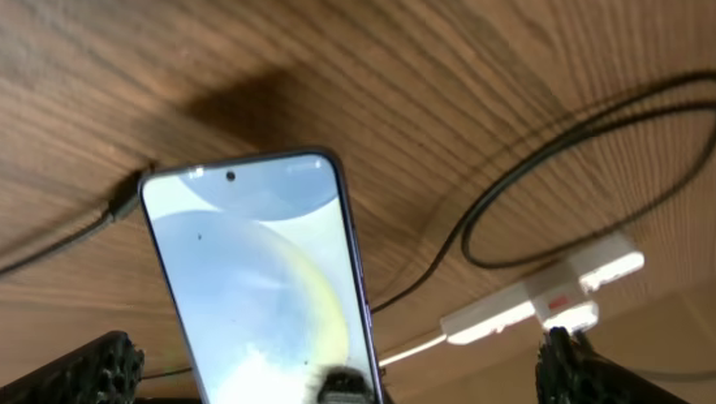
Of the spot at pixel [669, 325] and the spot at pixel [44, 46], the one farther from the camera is the spot at pixel [669, 325].
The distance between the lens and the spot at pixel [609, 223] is 38 centimeters.
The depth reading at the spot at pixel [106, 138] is 17 centimeters.
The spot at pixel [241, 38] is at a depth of 15 centimeters.
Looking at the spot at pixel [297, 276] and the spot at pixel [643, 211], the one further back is the spot at pixel [643, 211].
